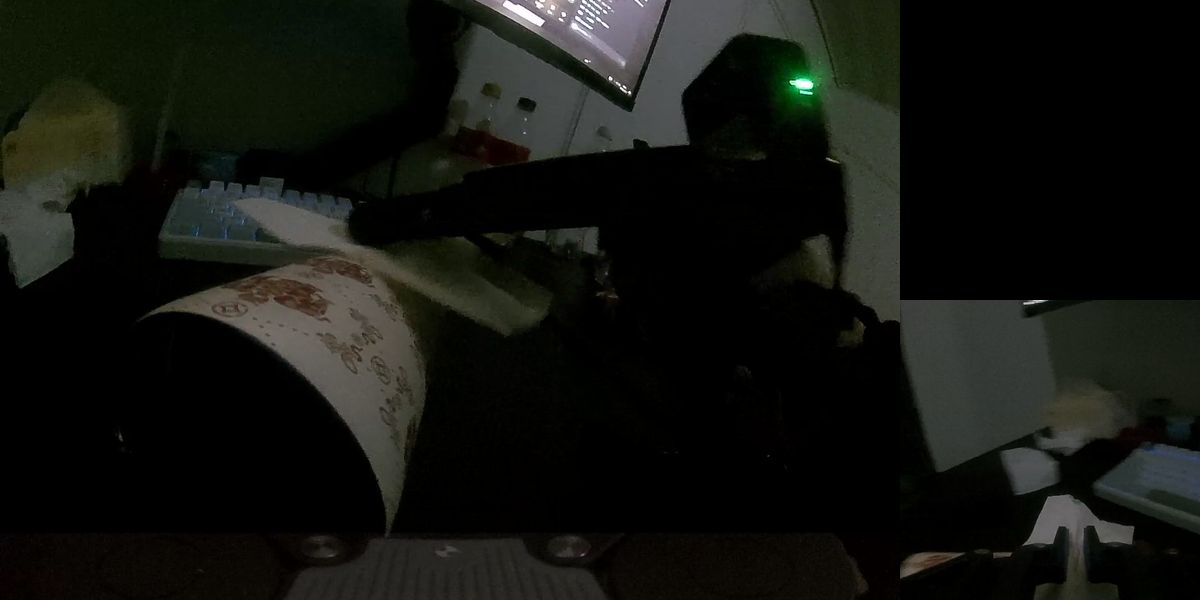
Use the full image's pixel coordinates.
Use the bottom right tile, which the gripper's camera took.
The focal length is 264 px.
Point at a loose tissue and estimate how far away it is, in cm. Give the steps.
Location: (1031, 470)
Edges: (1006, 474), (1057, 461)
Apparent size = √((1057 - 1006)² + (474 - 461)²) = 53 px
True size ≈ 7.9 cm
Distance = focal length × true size / apparent size = 264 × 7.9 / 53 = 39.4 cm
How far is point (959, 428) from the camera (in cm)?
101.4
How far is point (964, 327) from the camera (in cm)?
84.7
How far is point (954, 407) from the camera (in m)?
0.985
